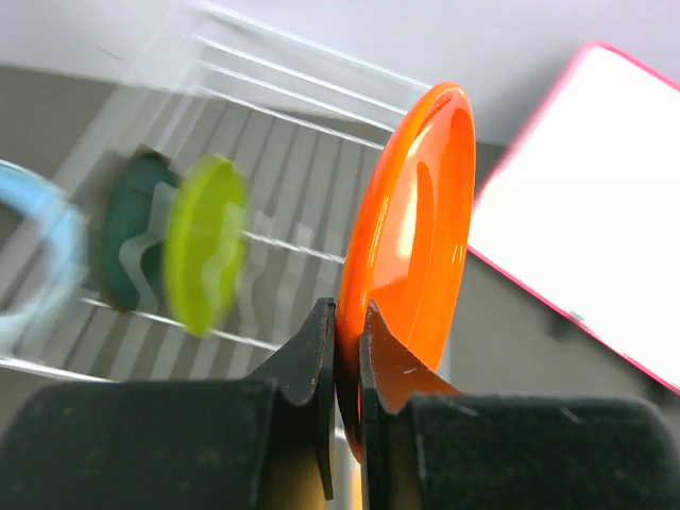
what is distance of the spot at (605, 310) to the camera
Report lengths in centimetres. 49.3
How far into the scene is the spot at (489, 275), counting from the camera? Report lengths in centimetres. 52.3
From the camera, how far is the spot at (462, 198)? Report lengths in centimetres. 21.3
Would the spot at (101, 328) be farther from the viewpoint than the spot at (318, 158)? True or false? False
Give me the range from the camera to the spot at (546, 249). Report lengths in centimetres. 50.0
